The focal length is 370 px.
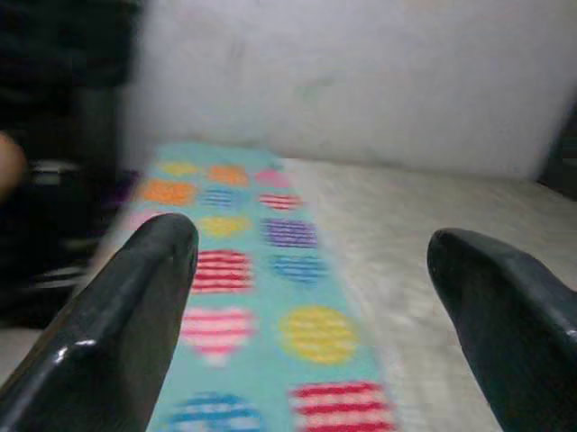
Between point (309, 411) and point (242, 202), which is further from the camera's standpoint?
point (242, 202)

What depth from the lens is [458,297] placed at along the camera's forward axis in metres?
0.088

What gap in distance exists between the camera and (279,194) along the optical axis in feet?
3.585

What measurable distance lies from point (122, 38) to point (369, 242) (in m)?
0.809

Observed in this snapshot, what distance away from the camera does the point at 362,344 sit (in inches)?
24.32

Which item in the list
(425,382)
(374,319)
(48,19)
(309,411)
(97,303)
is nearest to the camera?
(97,303)

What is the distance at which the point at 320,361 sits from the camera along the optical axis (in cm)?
56.7

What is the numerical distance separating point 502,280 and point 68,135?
1.116 metres

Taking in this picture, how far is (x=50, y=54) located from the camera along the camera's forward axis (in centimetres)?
86.3

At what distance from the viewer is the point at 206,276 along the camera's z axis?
2.269ft

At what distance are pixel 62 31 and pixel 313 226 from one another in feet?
2.477

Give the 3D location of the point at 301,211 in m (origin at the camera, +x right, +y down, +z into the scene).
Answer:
(0.024, -0.010, 1.033)

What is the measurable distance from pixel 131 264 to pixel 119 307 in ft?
0.041

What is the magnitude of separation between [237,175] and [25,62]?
0.589 metres

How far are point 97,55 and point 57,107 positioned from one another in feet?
0.556

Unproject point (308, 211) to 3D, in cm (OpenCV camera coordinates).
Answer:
(4.5, -1.0, 104.3)

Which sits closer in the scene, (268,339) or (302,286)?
(268,339)

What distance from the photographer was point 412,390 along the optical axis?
1.822 ft

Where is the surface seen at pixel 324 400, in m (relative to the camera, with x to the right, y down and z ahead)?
(0.043, 0.257, 0.506)

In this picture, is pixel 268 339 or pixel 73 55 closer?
pixel 268 339

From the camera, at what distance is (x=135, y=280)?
67mm

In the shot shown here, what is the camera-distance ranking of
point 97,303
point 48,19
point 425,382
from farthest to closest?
point 48,19
point 425,382
point 97,303

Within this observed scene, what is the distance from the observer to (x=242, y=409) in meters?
0.469
